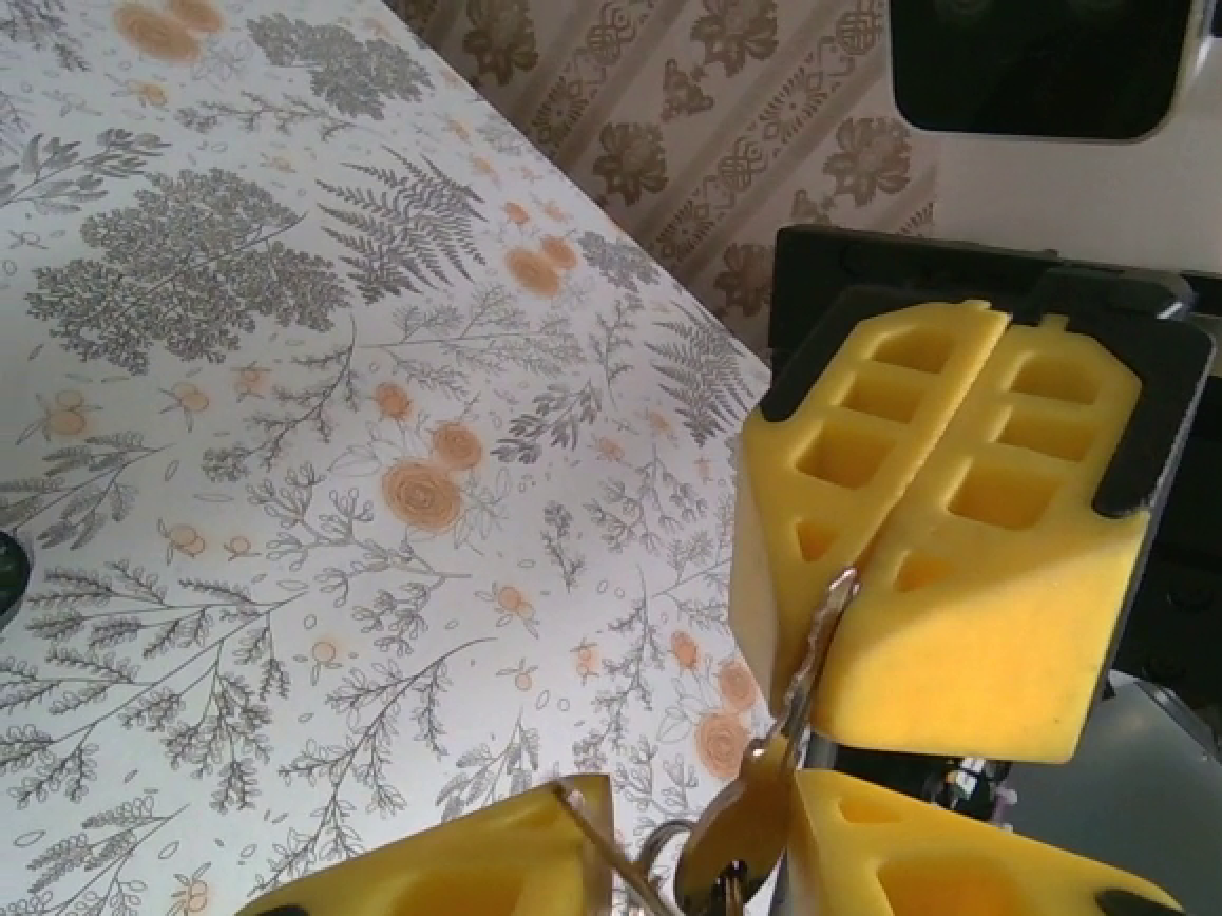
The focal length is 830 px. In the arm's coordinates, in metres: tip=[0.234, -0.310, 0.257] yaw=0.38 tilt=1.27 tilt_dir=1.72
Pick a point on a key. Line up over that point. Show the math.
Key: at (743, 830)
Spot straight below the gripper: (698, 808)
Offset right in the picture ≈ 0.002 m
Offset up in the picture ≈ -0.004 m
Picture right, in the arm's axes = (cos(yaw), sin(yaw)) = (cos(0.38), sin(0.38)) = (0.929, 0.371)
Picture up, in the arm's axes = (-sin(yaw), cos(yaw)) = (-0.371, 0.929)
Move = offset right · picture right + offset up · picture up = 0.002 · (0.929, 0.371) + (-0.004) · (-0.371, 0.929) = (0.003, -0.003) m
Goal = tip + move = (0.234, -0.310) + (0.003, -0.003) = (0.237, -0.313) m
Length of the move = √(0.003² + (-0.003)²) = 0.004 m
Lined up already (within 0.02 m)? 0.004 < 0.02, so yes
